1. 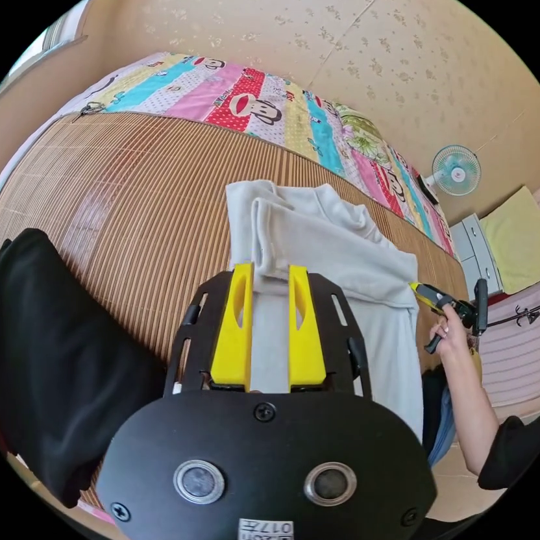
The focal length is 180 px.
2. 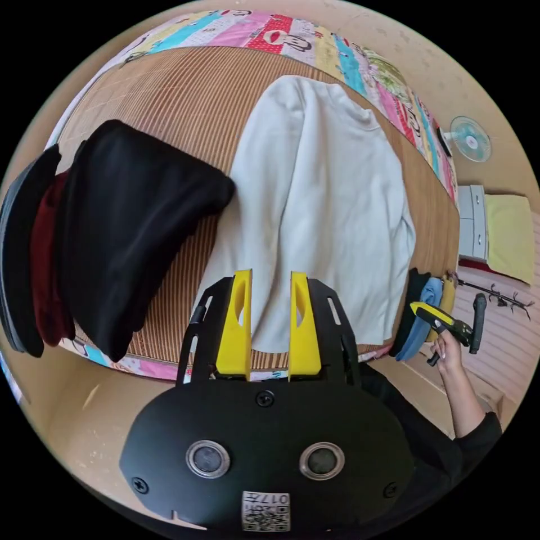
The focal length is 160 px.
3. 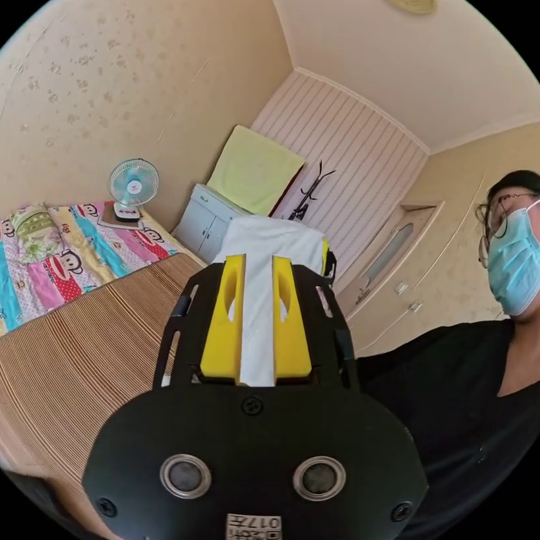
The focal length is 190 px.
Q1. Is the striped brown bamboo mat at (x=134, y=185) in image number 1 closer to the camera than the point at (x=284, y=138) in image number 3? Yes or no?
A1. Yes

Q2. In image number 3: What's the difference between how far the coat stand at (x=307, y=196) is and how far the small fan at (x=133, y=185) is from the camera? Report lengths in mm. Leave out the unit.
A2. 1058

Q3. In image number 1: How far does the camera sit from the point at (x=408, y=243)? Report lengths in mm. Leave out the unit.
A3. 506

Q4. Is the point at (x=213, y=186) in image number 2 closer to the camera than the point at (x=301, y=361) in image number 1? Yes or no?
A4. No

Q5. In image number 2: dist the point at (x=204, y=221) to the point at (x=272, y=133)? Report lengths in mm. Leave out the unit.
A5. 218

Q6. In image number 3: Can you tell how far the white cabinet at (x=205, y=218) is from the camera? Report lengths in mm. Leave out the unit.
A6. 1948

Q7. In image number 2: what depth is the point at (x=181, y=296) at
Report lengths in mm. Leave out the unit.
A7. 299

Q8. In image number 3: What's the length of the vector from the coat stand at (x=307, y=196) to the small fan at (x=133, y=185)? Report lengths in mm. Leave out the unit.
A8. 1696

